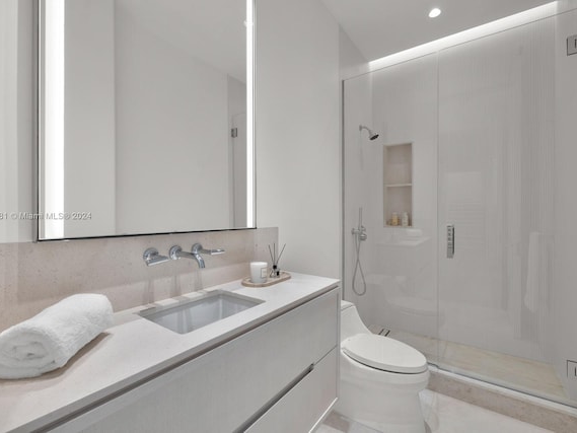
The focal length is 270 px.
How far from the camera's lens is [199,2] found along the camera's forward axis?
4.11 ft

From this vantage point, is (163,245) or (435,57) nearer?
(163,245)

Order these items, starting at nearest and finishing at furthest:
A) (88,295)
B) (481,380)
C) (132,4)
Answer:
(88,295)
(132,4)
(481,380)

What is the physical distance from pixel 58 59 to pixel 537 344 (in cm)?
284

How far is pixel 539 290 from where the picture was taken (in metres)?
1.78

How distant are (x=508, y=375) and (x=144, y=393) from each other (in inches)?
87.1

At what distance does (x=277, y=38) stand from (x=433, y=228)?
1725 mm

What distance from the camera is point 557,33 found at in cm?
174

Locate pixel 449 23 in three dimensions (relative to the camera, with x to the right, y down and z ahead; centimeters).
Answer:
(126, -151, 215)

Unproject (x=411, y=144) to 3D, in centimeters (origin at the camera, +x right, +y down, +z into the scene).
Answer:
(99, -58, 222)

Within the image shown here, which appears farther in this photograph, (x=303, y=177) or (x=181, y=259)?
(x=303, y=177)

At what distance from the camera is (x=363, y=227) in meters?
2.34

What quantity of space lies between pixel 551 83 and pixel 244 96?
1931mm

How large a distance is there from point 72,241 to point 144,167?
0.35 metres

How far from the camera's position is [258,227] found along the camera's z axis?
1538mm

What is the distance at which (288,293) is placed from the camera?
1.15m

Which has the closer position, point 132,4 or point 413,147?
point 132,4

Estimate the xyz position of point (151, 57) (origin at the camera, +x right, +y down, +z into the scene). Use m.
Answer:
(-0.54, -0.62, 1.07)

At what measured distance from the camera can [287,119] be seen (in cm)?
171

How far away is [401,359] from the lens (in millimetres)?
1478

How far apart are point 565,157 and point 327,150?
1437mm

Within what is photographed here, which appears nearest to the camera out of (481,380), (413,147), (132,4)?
(132,4)

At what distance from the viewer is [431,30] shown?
7.31ft
